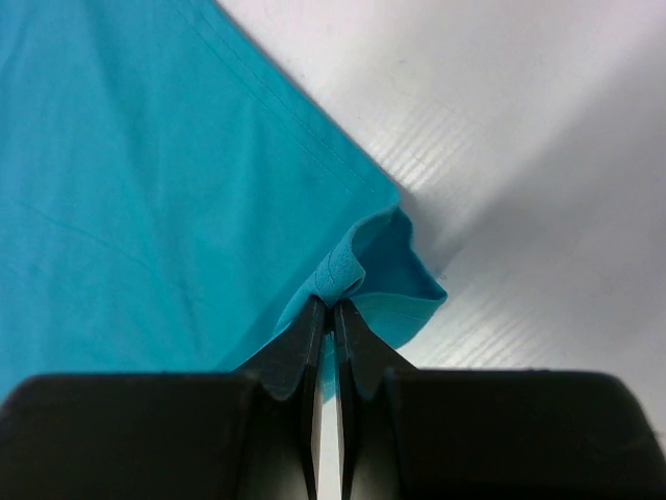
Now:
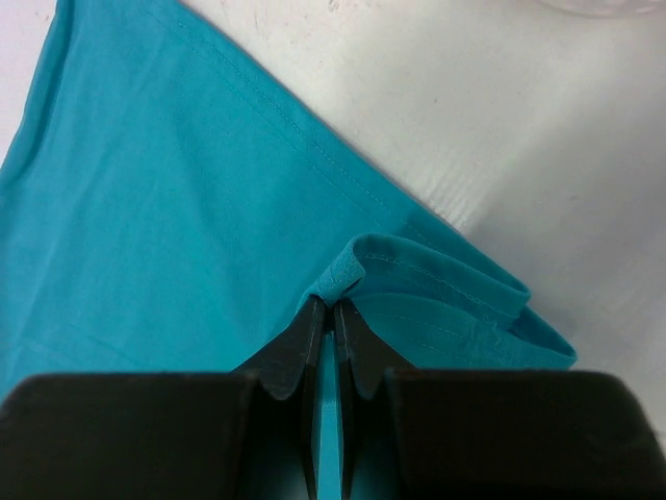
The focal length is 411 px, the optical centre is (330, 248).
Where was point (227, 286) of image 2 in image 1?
[131, 150]
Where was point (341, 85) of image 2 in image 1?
out of view
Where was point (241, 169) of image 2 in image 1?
[140, 37]
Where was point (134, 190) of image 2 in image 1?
[50, 59]
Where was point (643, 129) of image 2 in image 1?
out of view
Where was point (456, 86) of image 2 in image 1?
out of view
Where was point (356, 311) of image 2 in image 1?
on the gripper
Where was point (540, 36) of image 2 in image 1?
out of view
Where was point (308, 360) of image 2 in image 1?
on the gripper
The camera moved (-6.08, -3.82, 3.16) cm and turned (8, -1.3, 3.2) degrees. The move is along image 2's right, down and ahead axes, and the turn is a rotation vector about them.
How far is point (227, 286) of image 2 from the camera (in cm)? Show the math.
Match in image 1: (131, 150)
Lens distortion: small
With the camera's turn undone = (131, 150) rotated by (-8, 1.3, -3.2) degrees = (143, 220)
Disparity in x = 143 - 227 = -84 px
Pixels from centre = 143 - 330 = -187 px
Depth = (focal length * move right - pixels from centre * move ahead) / disparity = (411 * (-6.08) - (-187) * 3.16) / (-84) = (-2498.88 - (-590.92)) / (-84) = -1907.96 / (-84) = 22.7 cm
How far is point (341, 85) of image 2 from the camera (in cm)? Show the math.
Match in image 1: out of view, so can't triangulate
Estimated depth: about 18.8 cm
